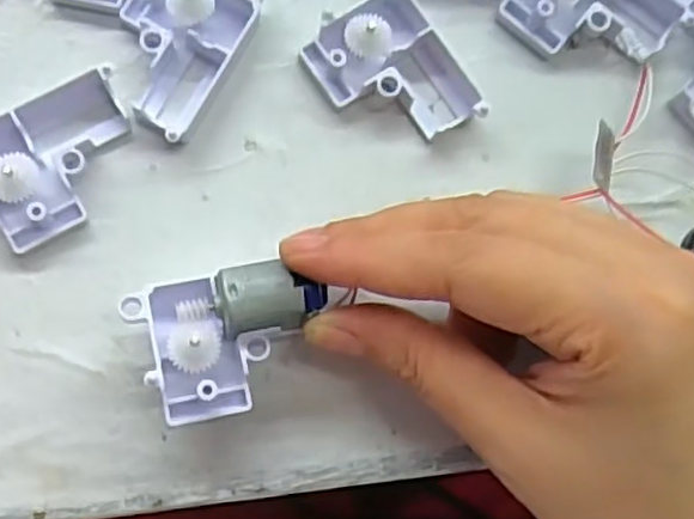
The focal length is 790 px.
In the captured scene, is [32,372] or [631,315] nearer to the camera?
[631,315]

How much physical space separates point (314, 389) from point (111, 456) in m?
0.058

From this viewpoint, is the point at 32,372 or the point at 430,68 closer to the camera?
the point at 32,372

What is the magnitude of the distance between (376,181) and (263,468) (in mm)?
87

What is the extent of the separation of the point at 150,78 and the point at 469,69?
0.314 ft

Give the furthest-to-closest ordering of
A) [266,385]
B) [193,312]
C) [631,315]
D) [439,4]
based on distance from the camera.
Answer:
[439,4]
[266,385]
[193,312]
[631,315]

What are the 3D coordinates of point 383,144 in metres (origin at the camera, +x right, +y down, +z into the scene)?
(0.011, -0.034, 0.236)

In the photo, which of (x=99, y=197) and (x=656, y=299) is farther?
(x=99, y=197)

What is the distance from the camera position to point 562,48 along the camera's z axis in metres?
0.248

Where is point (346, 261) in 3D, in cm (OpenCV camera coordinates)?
(0.0, 0.0, 18.7)

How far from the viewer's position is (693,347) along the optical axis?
0.537ft

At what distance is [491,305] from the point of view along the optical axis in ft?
0.573

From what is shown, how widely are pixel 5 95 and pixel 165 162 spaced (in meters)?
0.050

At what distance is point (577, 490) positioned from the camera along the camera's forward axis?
0.181 metres

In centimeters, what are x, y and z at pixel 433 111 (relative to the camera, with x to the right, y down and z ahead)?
(2.6, -4.4, 23.9)

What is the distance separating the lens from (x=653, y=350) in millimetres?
163

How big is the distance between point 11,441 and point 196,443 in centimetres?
4.9

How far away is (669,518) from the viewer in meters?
0.176

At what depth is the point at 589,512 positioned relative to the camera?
0.596ft

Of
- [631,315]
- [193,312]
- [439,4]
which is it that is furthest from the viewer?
[439,4]

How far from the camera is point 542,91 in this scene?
0.243 meters

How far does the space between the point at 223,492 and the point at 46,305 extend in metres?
0.071

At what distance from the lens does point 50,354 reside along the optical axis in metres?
0.213
